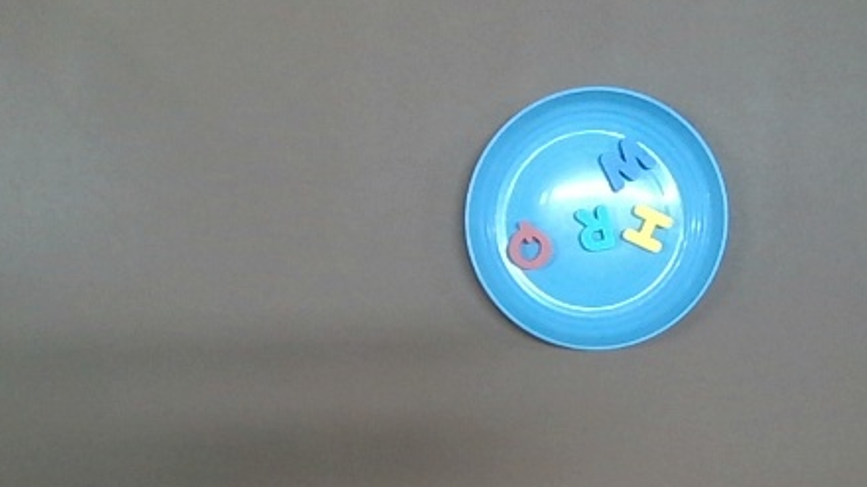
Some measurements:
the blue plate physical width: 20 cm
the blue plate depth value: 58 cm
